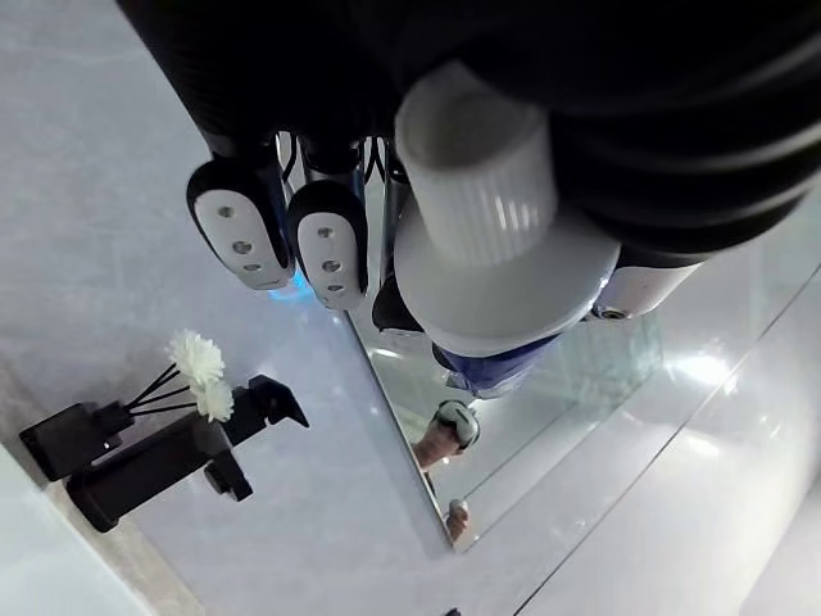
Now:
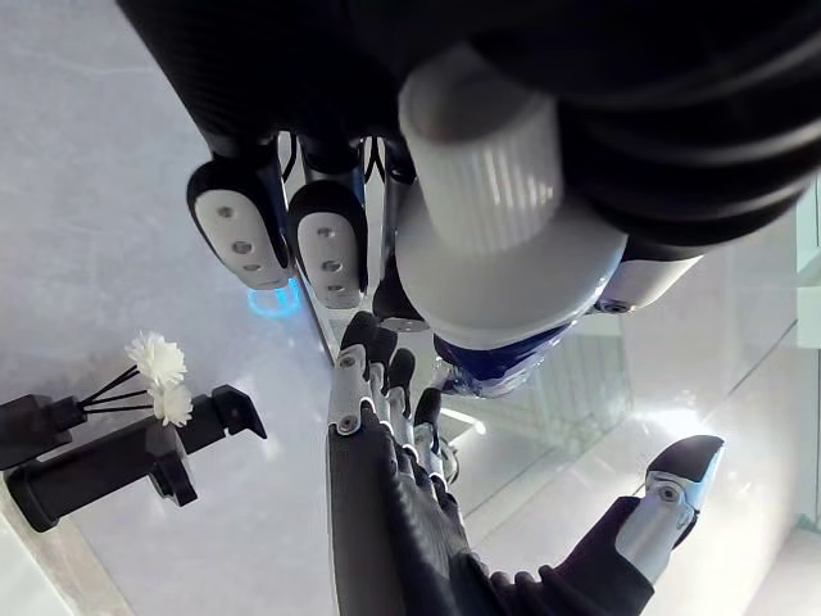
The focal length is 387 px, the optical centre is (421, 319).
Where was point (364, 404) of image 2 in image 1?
moved
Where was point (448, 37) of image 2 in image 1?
on the gripper
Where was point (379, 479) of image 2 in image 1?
moved
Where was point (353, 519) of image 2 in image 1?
moved
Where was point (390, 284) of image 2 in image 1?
on the gripper
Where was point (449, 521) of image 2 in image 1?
moved
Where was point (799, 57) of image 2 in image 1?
on the gripper
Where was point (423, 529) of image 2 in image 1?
moved
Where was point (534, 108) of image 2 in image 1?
on the gripper
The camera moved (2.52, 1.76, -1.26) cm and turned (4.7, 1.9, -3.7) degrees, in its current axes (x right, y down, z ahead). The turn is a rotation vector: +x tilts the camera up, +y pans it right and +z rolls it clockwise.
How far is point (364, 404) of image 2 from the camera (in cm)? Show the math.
Same point in image 1: it moved, so can't triangulate
Depth ~ 13.1 cm
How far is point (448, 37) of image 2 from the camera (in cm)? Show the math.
Same point in image 1: it moves with the camera, so can't triangulate
Depth ~ 4.7 cm
